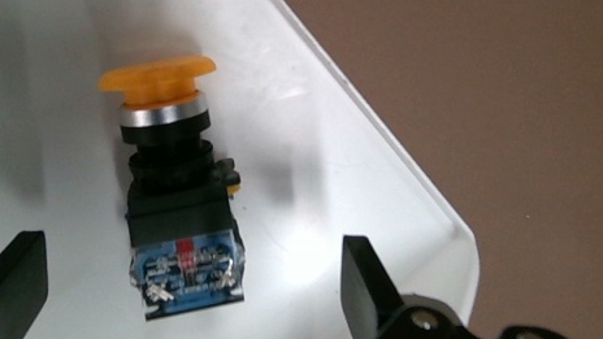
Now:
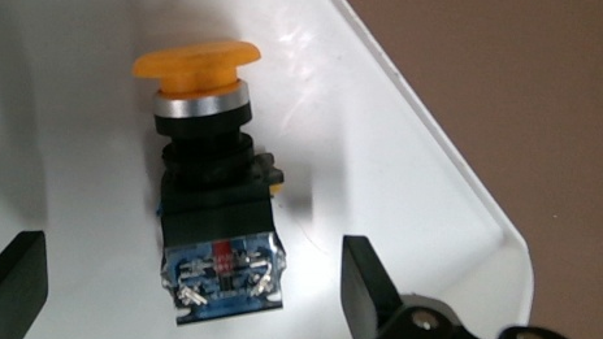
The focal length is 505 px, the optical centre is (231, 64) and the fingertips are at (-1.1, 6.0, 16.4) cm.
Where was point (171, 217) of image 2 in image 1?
[137, 219]
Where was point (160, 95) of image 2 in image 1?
[124, 107]
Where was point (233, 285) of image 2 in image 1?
[196, 280]
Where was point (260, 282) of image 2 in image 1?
[222, 277]
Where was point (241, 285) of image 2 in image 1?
[204, 280]
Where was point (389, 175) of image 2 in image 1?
[344, 175]
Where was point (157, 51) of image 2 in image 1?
[123, 66]
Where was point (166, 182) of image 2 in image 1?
[133, 187]
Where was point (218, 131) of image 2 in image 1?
[178, 138]
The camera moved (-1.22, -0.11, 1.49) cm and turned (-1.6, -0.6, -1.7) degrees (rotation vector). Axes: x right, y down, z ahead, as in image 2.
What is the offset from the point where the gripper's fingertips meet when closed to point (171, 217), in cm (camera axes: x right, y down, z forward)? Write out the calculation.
Same point in image 1: (137, 219)
Lens distortion: small
Corrected for the turn = (137, 219) rotated by (1.6, 0.6, 1.7) degrees = (139, 201)
Disparity in x = 139 - 171 = -32 px
Pixels from centre = 139 - 231 = -92 px
Depth = (focal length × move right - pixels from centre × move ahead) / disparity = (505 × (-1.22) - (-92) × 1.49) / (-32) = (-616.1 - (-137.08)) / (-32) = -479.02 / (-32) = 15.0 cm
Right of the camera = (x - centre x) × depth / focal length = (171 - 231) × 15.0 / 505 = -1.8 cm
Down from the camera = (y - centre y) × depth / focal length = (217 - 64) × 15.0 / 505 = 4.5 cm
From the fingertips = (right, down, depth) - fingertips = (-1.8, 4.5, 15.0) - (-1.1, 6.0, 16.4) = (-0.7, -1.5, -1.4) cm
Between the fingers? maybe
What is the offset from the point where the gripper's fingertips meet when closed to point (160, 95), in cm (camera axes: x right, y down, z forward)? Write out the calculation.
Same point in image 1: (124, 107)
Lens distortion: small
Corrected for the turn = (124, 107) rotated by (1.6, 0.6, 1.7) degrees = (129, 90)
Disparity in x = 129 - 160 = -31 px
Pixels from centre = 129 - 231 = -102 px
Depth = (focal length × move right - pixels from centre × move ahead) / disparity = (505 × (-1.22) - (-102) × 1.49) / (-31) = (-616.1 - (-151.98)) / (-31) = -464.12 / (-31) = 15.0 cm
Right of the camera = (x - centre x) × depth / focal length = (160 - 231) × 15.0 / 505 = -2.1 cm
Down from the camera = (y - centre y) × depth / focal length = (95 - 64) × 15.0 / 505 = 0.9 cm
From the fingertips = (right, down, depth) - fingertips = (-2.1, 0.9, 15.0) - (-1.1, 6.0, 16.4) = (-1.0, -5.1, -1.4) cm
Between the fingers? no
